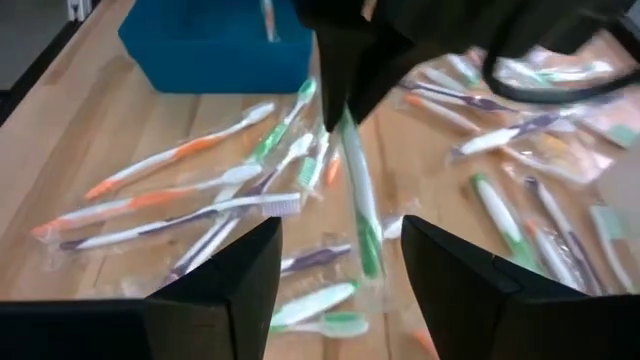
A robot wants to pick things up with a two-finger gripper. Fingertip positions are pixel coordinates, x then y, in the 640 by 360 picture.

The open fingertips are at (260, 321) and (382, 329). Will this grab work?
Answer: Yes

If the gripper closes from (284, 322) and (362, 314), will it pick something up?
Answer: No

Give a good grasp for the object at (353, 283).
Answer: [[304, 284], [348, 354]]

